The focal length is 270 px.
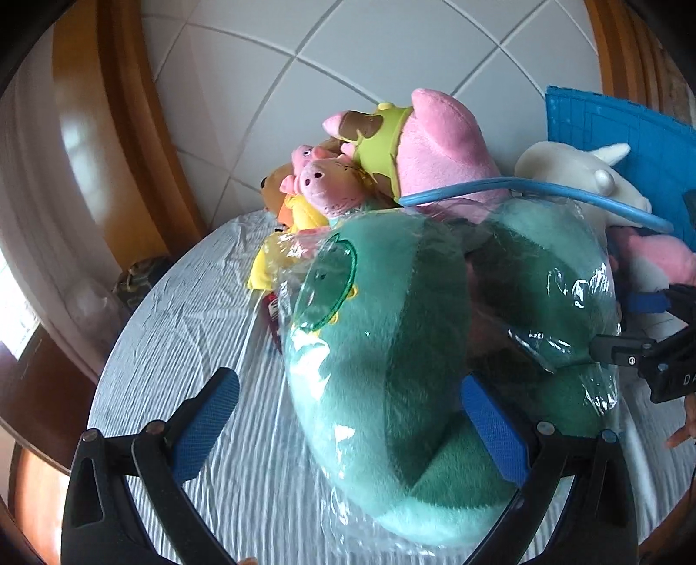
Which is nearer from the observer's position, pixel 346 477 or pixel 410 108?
pixel 346 477

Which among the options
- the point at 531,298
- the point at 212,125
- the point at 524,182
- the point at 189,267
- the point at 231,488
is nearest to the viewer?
the point at 531,298

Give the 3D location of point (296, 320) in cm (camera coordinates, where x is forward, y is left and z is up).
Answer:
(13.9, 2.7, -1.3)

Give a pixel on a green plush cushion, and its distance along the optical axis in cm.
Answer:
(392, 348), 11.8 cm

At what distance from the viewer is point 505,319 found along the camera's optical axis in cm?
16.8

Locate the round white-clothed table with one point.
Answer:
[174, 330]

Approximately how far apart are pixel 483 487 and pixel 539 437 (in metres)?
0.068

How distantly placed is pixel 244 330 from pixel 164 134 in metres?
0.674

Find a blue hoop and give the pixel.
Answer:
(537, 188)

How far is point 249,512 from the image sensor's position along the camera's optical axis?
17.8cm

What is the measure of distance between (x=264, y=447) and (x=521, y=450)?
247mm

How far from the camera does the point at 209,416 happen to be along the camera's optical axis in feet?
0.262

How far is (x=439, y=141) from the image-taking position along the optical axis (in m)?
0.199

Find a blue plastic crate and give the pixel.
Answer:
[651,171]

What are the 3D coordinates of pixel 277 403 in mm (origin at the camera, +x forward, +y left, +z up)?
(269, 77, -118)

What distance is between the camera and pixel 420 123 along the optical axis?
199 millimetres

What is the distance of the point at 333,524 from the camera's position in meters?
0.167

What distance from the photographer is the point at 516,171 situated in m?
0.348

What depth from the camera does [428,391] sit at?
0.123 m

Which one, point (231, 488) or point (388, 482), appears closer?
point (388, 482)

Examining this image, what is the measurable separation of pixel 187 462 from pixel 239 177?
83.5cm
